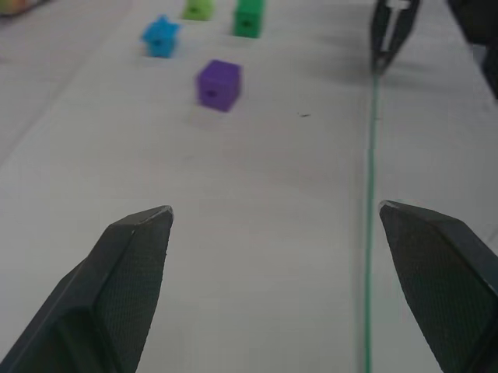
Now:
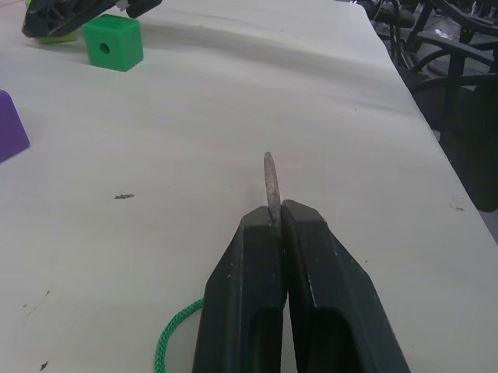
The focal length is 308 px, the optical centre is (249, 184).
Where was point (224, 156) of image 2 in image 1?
[353, 92]
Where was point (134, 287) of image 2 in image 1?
[338, 156]
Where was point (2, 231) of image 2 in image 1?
[268, 138]
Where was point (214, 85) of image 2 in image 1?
[326, 42]
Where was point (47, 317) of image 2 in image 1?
[310, 167]
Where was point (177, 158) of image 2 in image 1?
[328, 95]
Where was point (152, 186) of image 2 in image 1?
[323, 112]
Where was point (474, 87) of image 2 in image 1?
out of view
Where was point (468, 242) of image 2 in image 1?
out of view
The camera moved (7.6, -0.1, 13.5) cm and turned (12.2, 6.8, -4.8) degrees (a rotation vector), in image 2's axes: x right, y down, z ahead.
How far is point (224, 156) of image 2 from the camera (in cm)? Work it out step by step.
Match in image 1: (353, 92)
Lens distortion: small
Without the rotation = (353, 92) rotated by (-12.2, -6.8, 4.8) degrees = (315, 169)
Disparity in x = 315 - 224 = 91 px
Pixels from centre = 315 - 249 = 66 px
Depth = (focal length × move right - pixels from centre × move ahead) / disparity = (308 × 7.6 - 66 × 13.5) / 91 = (2340.8 - 891) / 91 = 1449.8 / 91 = 15.9 cm
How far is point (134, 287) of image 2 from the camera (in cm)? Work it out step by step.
Match in image 1: (338, 156)
Lens distortion: small
Without the rotation = (338, 156) rotated by (-12.2, -6.8, 4.8) degrees = (299, 228)
Disparity in x = 299 - 134 = 165 px
Pixels from centre = 299 - 249 = 50 px
Depth = (focal length × move right - pixels from centre × move ahead) / disparity = (308 × 7.6 - 50 × 13.5) / 165 = (2340.8 - 675) / 165 = 1665.8 / 165 = 10.1 cm
